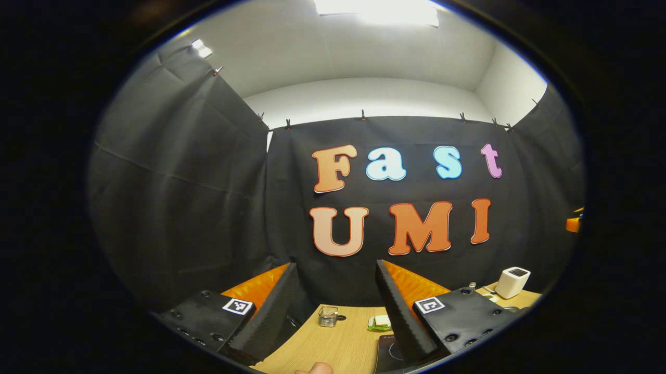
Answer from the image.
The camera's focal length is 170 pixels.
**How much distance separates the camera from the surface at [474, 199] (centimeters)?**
Roughly 68.5 centimeters.

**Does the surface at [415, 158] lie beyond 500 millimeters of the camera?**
Yes.

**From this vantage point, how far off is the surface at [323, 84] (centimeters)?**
Roughly 174.0 centimeters.

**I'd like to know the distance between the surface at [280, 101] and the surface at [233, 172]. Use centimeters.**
Roughly 164.7 centimeters.

